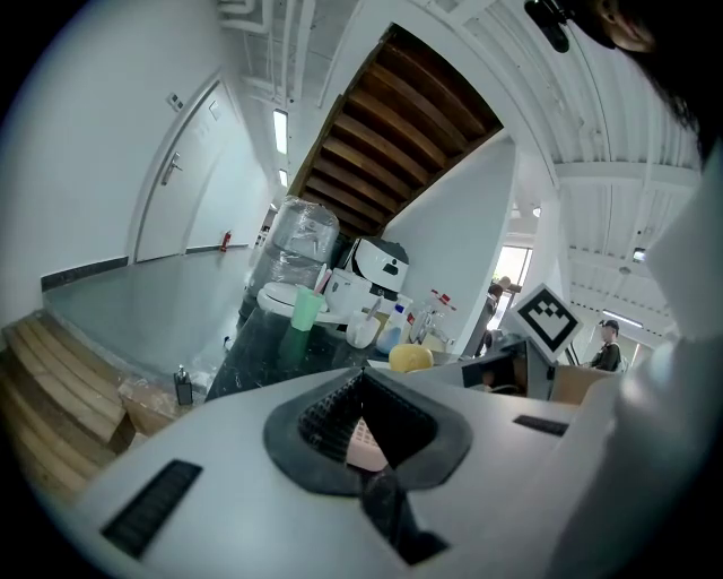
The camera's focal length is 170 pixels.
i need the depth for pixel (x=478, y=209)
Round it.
The camera is 1.20 m from pixel (x=478, y=209).

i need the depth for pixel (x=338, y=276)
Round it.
The camera is 1.21 m from pixel (x=338, y=276).

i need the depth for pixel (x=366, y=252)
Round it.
The camera is 1.51 m from pixel (x=366, y=252).

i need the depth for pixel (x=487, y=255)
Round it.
The camera is 1.06 m from pixel (x=487, y=255).

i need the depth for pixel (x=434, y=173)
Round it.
The camera is 1.62 m from pixel (x=434, y=173).

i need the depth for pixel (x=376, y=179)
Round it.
The camera is 1.77 m from pixel (x=376, y=179).

